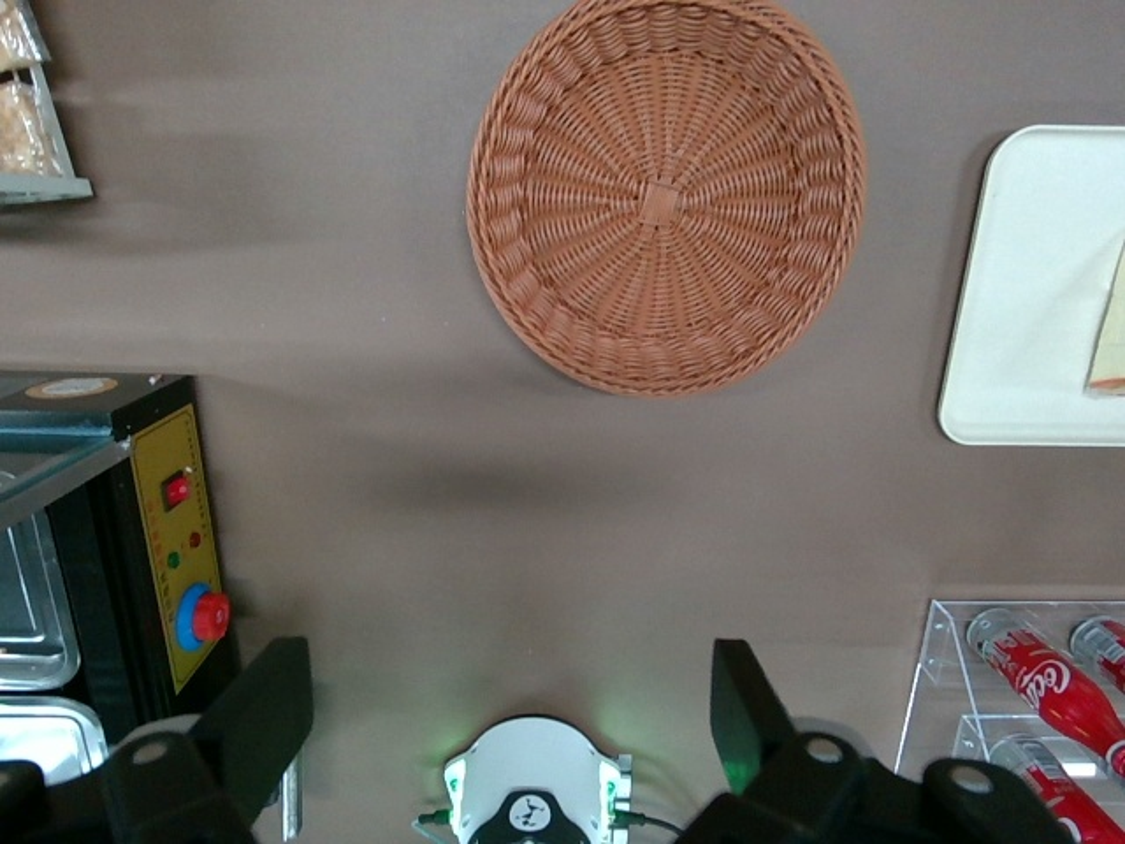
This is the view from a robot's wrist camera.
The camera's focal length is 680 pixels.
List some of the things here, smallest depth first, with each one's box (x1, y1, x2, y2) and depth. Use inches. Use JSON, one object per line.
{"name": "gray rack", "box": [0, 65, 93, 206], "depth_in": 19.5}
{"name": "round wicker basket", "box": [468, 0, 865, 396], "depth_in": 21.3}
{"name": "white rectangular tray", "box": [939, 125, 1125, 447], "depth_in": 22.2}
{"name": "red soda bottle", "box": [967, 608, 1125, 777], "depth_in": 23.0}
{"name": "red soda bottle", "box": [990, 733, 1125, 844], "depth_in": 24.7}
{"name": "clear plastic bin", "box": [895, 601, 1125, 825], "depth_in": 28.2}

